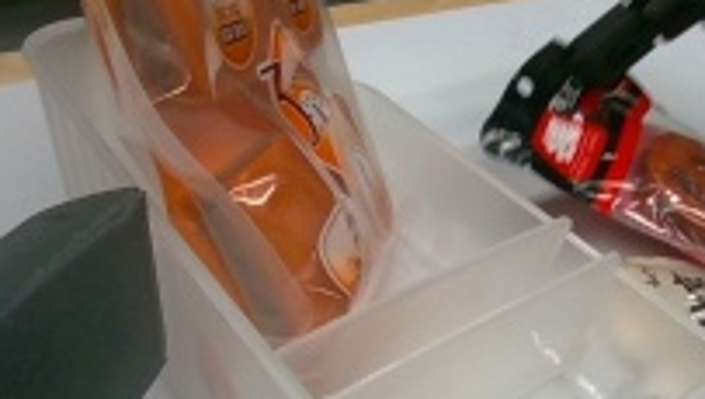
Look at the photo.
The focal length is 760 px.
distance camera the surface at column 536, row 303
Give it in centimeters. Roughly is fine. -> 23
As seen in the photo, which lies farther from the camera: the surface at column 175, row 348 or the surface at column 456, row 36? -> surface at column 456, row 36
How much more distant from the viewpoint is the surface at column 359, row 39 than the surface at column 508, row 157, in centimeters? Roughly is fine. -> 14
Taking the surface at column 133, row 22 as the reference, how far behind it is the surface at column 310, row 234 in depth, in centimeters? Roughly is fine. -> 3
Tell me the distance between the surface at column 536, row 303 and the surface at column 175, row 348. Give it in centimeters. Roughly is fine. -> 11
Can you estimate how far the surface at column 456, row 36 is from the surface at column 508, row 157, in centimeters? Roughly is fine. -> 19
